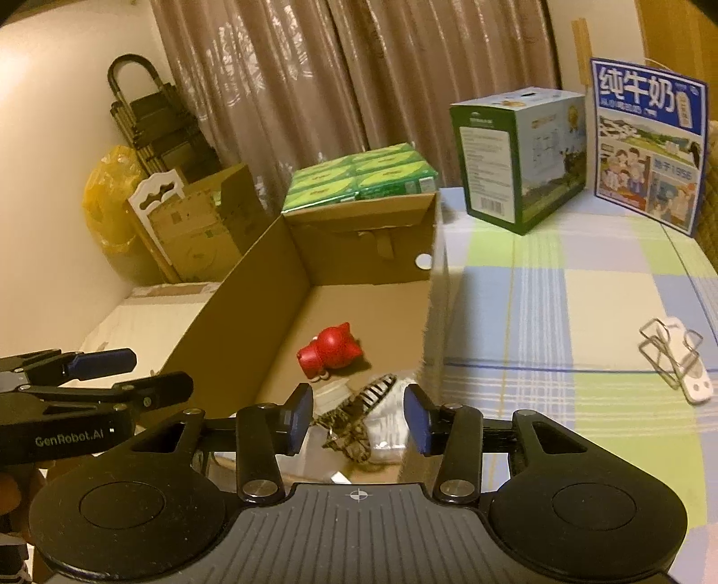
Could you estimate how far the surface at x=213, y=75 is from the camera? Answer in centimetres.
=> 134.2 cm, roughly.
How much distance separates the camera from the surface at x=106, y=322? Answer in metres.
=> I'd say 1.287 m.
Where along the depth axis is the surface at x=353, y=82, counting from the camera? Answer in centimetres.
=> 119.5 cm or so.
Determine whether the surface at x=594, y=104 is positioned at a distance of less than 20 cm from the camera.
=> Nope
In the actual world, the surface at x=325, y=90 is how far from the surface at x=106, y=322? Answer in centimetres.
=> My estimate is 150.2 cm.
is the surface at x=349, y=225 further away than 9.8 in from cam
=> Yep
